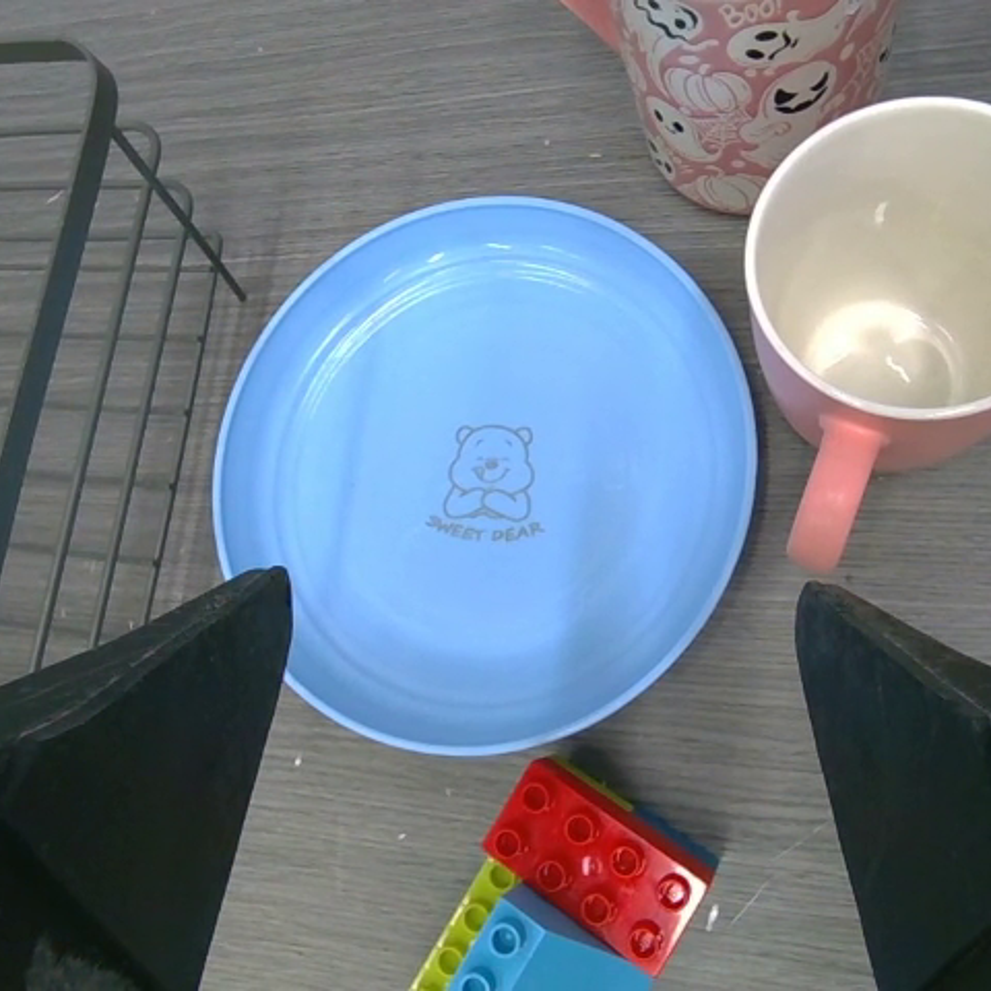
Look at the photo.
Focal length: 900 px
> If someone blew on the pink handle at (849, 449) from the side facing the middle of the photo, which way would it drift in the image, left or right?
Right
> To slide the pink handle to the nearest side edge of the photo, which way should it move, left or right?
Right
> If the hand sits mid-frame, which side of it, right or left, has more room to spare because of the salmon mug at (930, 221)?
Left
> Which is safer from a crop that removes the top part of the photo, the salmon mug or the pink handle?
The pink handle
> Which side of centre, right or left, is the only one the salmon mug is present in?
Right
